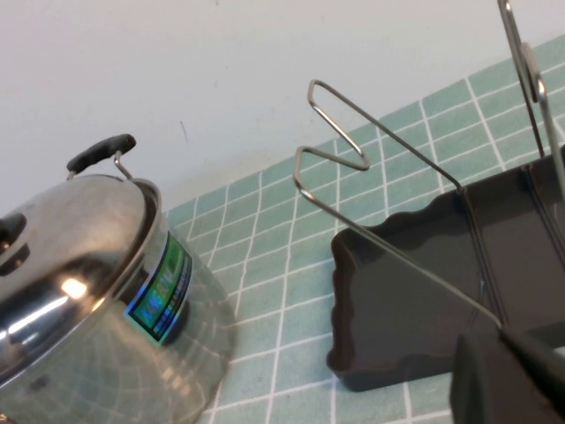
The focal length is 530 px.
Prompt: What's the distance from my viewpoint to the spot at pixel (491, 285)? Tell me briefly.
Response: 36.6 cm from the camera.

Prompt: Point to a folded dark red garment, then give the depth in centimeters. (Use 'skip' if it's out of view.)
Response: skip

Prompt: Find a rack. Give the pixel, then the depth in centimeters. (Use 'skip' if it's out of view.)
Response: (416, 299), 38.8 cm

